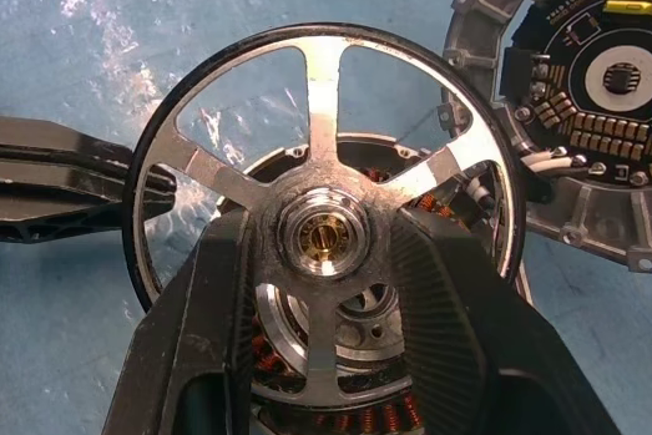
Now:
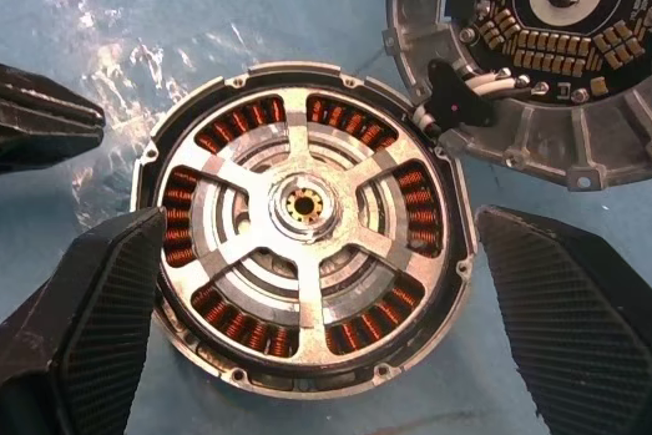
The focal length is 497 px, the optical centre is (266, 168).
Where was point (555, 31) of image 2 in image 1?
[612, 116]
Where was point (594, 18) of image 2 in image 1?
[651, 106]
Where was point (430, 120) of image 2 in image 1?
[485, 192]
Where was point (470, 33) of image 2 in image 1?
[525, 111]
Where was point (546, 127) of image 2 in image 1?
[604, 207]
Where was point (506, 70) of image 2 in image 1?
[562, 149]
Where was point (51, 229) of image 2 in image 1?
[116, 287]
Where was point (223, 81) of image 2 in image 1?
[284, 151]
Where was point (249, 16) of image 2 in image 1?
[301, 80]
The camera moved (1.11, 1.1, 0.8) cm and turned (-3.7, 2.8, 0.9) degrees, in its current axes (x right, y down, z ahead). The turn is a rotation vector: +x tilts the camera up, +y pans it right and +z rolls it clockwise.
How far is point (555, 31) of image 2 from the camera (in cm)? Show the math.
In image 1: (612, 116)
Lens distortion: small
Without the rotation = (612, 116) rotated by (3.7, -2.8, -0.9) degrees = (579, 80)
Shift in y = 80 - 31 = 49 px
Pixels from centre = 80 - 168 = -88 px
Depth = (focal length × move down - pixels from centre × move ahead) / shift = (497 × 1.1 - (-88) × 0.8) / 49 = (546.7 - (-70.4)) / 49 = 617.1 / 49 = 12.6 cm
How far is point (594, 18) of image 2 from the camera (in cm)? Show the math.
In image 1: (651, 106)
Lens distortion: small
Without the rotation = (651, 106) rotated by (3.7, -2.8, -0.9) degrees = (616, 70)
Shift in y = 70 - 18 = 52 px
Pixels from centre = 70 - 168 = -98 px
Depth = (focal length × move down - pixels from centre × move ahead) / shift = (497 × 1.1 - (-98) × 0.8) / 52 = (546.7 - (-78.4)) / 52 = 625.1 / 52 = 12.0 cm
